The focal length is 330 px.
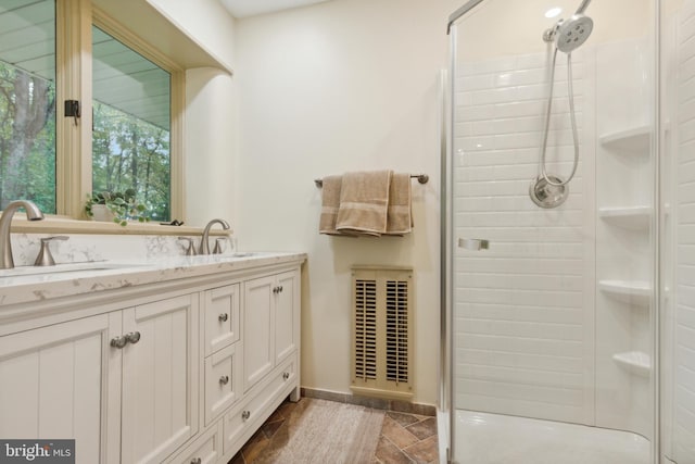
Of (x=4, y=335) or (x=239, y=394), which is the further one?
(x=239, y=394)

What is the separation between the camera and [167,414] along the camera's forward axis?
0.99 m

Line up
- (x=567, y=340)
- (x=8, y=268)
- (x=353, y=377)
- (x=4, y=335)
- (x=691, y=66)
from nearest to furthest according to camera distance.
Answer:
1. (x=4, y=335)
2. (x=8, y=268)
3. (x=691, y=66)
4. (x=567, y=340)
5. (x=353, y=377)

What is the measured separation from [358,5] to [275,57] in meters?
0.59

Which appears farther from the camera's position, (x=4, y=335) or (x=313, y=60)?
(x=313, y=60)

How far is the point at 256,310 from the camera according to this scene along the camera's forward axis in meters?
1.49

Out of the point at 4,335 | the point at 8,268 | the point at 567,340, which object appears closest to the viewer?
the point at 4,335

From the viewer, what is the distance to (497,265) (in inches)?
60.6

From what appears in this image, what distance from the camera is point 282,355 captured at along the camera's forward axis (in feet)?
5.69

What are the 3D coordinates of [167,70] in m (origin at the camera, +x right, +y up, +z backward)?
(-1.11, 1.00, -2.03)

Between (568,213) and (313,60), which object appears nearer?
(568,213)

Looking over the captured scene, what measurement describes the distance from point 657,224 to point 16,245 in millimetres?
2114

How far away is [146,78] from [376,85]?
133 centimetres

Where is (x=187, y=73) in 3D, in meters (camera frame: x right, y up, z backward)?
(-1.02, 1.01, -2.09)

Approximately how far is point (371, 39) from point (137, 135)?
1.44m

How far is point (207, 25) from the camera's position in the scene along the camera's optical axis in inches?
74.4

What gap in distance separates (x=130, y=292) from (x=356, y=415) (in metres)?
1.38

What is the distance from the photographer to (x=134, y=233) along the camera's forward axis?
153cm

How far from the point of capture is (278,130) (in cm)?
207

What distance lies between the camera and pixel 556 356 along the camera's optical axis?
147 cm

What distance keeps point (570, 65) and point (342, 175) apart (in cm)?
114

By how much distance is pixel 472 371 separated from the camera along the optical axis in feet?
5.05

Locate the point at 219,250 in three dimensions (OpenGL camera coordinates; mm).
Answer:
(-761, -110, -1962)
